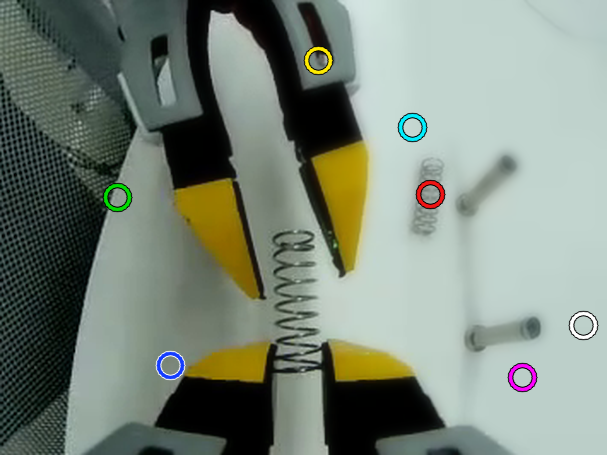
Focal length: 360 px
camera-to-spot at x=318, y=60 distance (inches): 4.6
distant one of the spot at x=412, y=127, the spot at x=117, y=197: spot at x=412, y=127
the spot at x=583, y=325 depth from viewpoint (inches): 8.0
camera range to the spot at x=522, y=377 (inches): 7.5
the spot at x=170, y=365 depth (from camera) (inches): 7.3
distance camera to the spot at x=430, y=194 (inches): 8.8
